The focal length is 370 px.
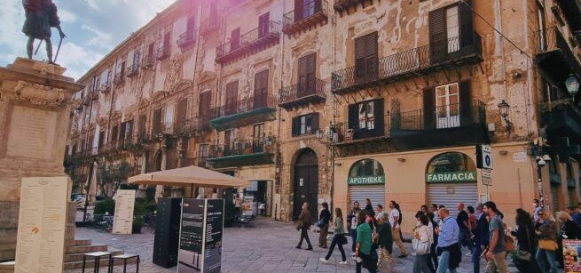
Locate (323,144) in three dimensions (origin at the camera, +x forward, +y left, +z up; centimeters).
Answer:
(1979, -185, -43)

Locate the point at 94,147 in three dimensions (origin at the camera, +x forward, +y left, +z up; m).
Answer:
(43.48, 21.73, -1.21)

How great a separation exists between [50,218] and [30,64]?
6.24 metres

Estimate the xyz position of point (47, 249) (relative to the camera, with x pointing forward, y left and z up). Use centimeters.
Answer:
(396, 243, -114)

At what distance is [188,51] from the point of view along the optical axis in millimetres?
31781

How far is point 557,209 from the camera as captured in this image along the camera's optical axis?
564 inches

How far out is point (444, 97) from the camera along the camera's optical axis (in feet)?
49.5

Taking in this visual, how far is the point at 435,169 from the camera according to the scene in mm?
14960

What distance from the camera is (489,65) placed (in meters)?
14.0

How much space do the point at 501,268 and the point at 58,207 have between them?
6.49 meters

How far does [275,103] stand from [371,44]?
23.8 ft

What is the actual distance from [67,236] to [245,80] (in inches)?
734

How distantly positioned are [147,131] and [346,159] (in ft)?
73.7

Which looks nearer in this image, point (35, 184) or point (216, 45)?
point (35, 184)

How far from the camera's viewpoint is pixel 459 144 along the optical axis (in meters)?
14.2

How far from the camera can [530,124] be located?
1263 cm

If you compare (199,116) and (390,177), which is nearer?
(390,177)

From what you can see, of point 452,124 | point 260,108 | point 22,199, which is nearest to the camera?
point 22,199

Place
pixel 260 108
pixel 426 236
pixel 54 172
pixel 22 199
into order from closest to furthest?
pixel 22 199
pixel 426 236
pixel 54 172
pixel 260 108

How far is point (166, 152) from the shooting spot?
3110cm

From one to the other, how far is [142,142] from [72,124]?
87.4ft

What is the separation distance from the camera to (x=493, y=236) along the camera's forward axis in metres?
6.06
